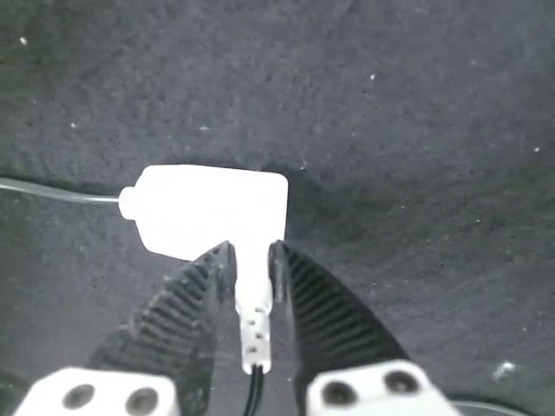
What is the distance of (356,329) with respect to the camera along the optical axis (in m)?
0.091

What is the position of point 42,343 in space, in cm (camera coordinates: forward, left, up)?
(20.2, 11.8, -7.2)

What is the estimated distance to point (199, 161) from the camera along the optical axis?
0.446 ft

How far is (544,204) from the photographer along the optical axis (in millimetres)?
134

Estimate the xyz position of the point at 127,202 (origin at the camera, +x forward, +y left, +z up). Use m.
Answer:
(0.143, 0.052, 0.000)

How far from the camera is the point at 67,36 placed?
0.117m

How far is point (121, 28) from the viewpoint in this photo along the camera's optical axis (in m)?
0.114

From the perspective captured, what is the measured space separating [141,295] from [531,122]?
0.161 metres

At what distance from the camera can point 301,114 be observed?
4.87 inches

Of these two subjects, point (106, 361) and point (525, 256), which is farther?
point (525, 256)

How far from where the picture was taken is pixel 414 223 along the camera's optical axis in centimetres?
14.2

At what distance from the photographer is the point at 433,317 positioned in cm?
16.8

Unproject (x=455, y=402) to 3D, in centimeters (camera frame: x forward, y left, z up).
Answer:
(19.8, -9.2, -10.1)

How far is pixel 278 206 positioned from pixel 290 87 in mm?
38

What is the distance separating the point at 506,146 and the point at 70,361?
223 mm

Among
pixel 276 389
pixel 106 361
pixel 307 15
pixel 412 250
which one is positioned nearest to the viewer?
pixel 106 361

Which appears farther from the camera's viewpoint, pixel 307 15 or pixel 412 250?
pixel 412 250

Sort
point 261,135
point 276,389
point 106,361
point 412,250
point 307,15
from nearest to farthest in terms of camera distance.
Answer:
point 106,361, point 307,15, point 261,135, point 412,250, point 276,389

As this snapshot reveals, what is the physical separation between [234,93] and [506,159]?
89mm

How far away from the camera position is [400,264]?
0.153m

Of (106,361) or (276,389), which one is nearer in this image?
(106,361)

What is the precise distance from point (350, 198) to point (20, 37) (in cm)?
11.6

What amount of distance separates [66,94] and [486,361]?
203 mm
